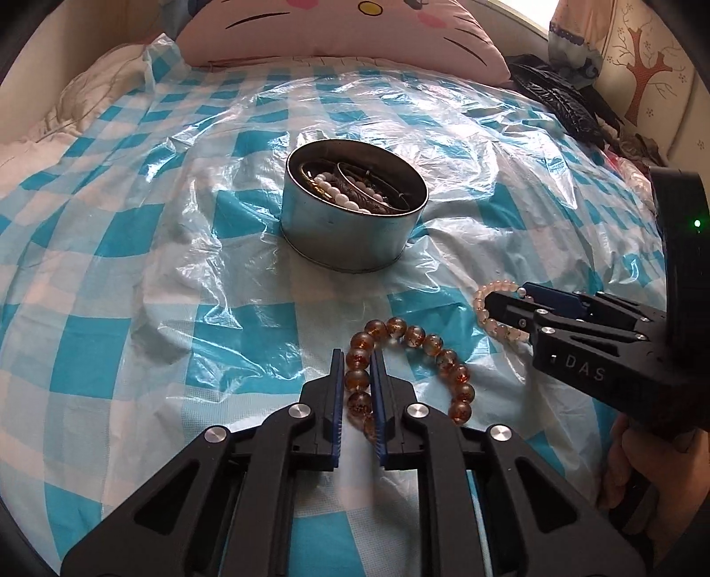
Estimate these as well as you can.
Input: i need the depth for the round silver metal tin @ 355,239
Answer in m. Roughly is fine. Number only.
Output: 0.16
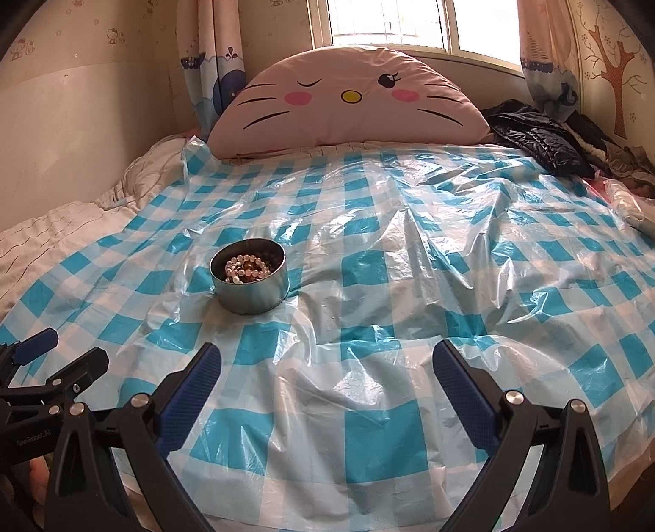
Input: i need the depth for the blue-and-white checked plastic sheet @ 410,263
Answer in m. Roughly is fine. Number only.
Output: 0.31
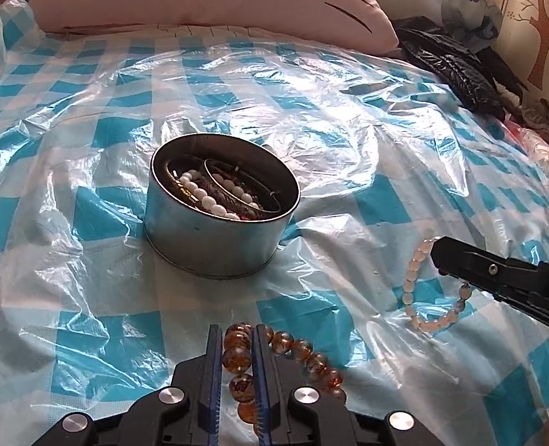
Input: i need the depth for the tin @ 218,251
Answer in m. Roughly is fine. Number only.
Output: 0.18
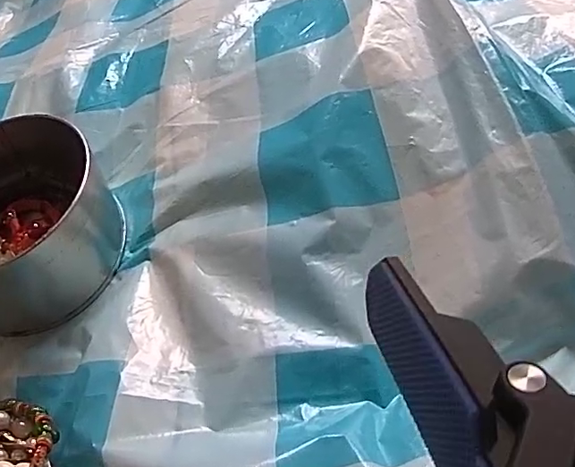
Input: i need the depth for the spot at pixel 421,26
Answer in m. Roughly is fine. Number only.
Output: 0.25
